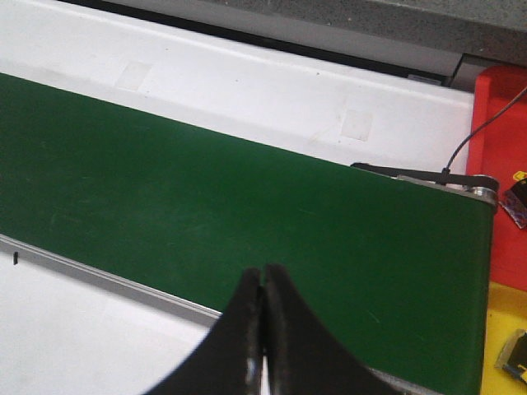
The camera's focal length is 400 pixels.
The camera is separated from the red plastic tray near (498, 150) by 422 millimeters.
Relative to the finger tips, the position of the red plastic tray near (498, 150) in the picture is higher.
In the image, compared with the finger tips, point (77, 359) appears lower.
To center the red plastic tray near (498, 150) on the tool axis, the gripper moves 240 millimeters right and 41 millimeters down.
